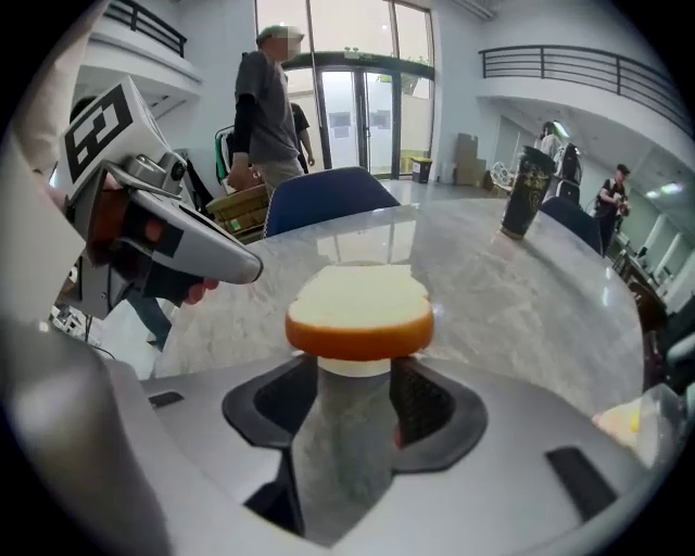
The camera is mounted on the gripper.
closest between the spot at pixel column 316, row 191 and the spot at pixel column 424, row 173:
the spot at pixel column 316, row 191
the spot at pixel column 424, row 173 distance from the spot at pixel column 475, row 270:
393.0 centimeters
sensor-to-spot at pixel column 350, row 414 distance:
11.3 centimeters
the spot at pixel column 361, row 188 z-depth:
40.1 centimeters
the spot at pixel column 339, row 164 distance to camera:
298.5 centimeters
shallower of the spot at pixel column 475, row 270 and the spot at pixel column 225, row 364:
the spot at pixel column 225, row 364
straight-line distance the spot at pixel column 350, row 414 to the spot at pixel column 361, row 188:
44.8 centimeters
